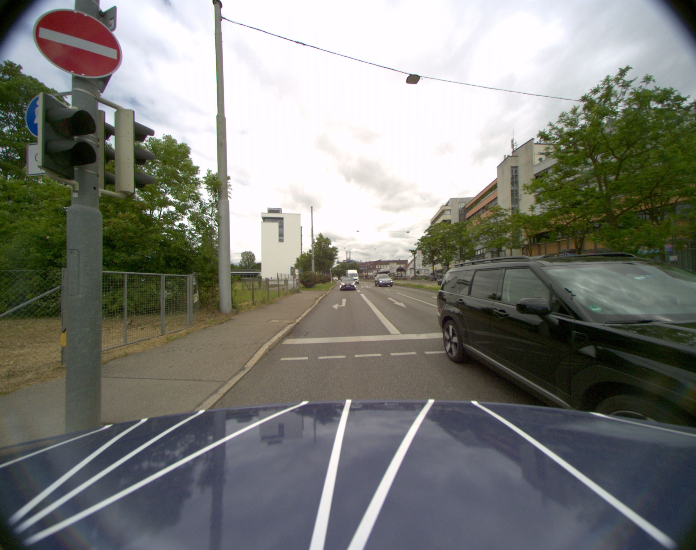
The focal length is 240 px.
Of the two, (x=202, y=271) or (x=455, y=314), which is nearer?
(x=455, y=314)

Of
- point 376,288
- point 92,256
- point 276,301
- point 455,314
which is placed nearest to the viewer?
point 455,314

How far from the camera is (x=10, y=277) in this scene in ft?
23.8

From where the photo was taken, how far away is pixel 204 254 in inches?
335

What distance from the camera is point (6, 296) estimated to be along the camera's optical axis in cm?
665

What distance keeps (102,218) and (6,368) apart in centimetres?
538

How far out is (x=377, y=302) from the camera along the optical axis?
14902 mm

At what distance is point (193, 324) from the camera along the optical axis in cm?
761

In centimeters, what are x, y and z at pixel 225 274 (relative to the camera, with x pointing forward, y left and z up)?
(867, 440, 11)

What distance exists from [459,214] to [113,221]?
81837 millimetres

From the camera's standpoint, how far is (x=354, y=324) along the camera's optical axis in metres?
8.40

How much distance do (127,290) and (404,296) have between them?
50.3 feet

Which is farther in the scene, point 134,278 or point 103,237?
point 134,278

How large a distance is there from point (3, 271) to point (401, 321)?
37.2 feet

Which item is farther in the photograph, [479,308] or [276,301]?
[276,301]

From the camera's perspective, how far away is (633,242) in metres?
6.86

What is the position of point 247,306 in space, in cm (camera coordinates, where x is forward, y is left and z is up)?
(1180, 494, -136)

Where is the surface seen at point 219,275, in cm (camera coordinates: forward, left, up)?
(860, 457, 7)

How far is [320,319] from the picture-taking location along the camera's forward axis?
9597 millimetres

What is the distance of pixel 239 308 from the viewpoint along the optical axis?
11108 millimetres

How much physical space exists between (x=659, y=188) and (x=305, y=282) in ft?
81.4

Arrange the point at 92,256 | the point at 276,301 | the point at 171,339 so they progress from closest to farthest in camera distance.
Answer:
the point at 171,339
the point at 92,256
the point at 276,301

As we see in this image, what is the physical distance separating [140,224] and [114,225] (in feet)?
3.88
